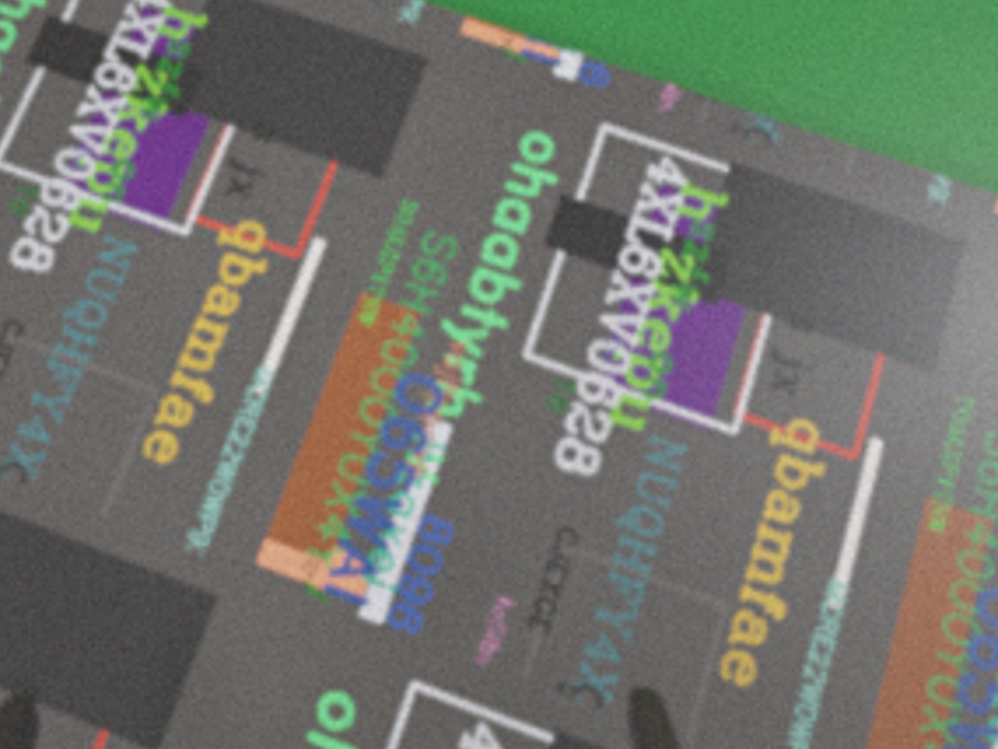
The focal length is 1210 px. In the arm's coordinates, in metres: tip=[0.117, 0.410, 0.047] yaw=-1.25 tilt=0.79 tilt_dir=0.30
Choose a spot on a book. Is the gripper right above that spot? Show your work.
Book: pixel (400, 589)
Going straight down, the gripper lands at: (351, 663)
Gap right in the picture: about 0.007 m
Gap up in the picture: about 0.009 m
Picture right, in the arm's axes = (cos(yaw), sin(yaw)) = (cos(-1.25), sin(-1.25)) = (0.315, -0.949)
Picture up, in the arm's axes = (-sin(yaw), cos(yaw)) = (0.949, 0.315)
Move = gap right * picture right + gap up * picture up = 0.007 * (0.315, -0.949) + 0.009 * (0.949, 0.315) = (0.011, -0.004) m
Target = tip + move = (0.117, 0.410) + (0.011, -0.004) = (0.128, 0.406) m
Distance to move = sqrt(0.011^2 + (-0.004)^2) = 0.012 m
Lined up (within 0.02 m)? 0.012 < 0.02, so yes
